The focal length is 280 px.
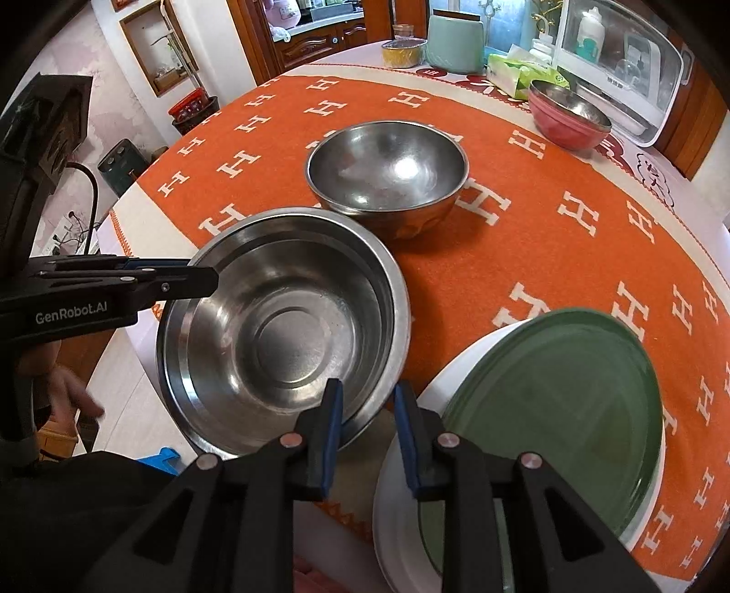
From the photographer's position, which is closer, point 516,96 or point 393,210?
point 393,210

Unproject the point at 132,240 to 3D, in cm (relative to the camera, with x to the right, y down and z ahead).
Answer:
(-30.0, -9.6, 25.7)

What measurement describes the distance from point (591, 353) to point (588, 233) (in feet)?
0.503

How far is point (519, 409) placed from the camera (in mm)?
111

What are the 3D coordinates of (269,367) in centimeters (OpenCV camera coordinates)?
(-6.3, 3.4, 17.2)

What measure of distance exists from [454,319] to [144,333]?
266 mm

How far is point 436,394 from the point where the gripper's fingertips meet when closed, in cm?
3.8

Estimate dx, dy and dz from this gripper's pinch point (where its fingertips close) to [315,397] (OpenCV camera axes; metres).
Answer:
(-0.032, 0.014, 0.033)

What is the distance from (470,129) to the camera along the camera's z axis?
0.859 feet

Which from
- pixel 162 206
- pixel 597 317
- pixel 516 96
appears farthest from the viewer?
pixel 516 96

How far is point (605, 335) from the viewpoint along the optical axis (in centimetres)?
11.2

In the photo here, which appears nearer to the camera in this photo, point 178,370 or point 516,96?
point 178,370

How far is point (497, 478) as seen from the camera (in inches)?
2.54

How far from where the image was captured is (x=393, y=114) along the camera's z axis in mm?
284

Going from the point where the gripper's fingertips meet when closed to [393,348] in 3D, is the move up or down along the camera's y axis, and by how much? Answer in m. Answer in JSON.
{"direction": "up", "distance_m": 0.021}

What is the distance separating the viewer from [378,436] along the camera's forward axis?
0.153 meters

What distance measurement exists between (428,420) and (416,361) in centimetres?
7.6

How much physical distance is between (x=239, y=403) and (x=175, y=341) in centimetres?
5.8

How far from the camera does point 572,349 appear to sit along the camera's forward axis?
114 millimetres

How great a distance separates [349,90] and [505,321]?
0.406 metres

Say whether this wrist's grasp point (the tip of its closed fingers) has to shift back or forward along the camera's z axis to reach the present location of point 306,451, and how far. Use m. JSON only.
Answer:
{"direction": "back", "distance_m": 0.052}

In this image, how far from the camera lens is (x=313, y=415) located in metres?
0.097

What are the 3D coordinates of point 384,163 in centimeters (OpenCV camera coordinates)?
(1.4, -11.6, 19.3)

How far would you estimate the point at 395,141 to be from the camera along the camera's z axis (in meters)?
0.188

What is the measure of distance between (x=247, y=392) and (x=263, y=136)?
0.322m

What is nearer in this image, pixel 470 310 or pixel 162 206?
pixel 470 310

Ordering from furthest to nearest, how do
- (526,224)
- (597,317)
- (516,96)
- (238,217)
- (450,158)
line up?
(516,96) → (238,217) → (526,224) → (450,158) → (597,317)
